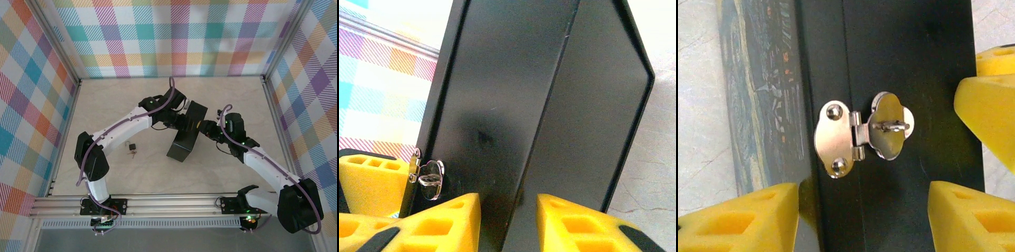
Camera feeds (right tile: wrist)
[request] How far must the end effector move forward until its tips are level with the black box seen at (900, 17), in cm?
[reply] About 3.7cm.
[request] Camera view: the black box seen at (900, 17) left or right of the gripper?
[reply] Right.
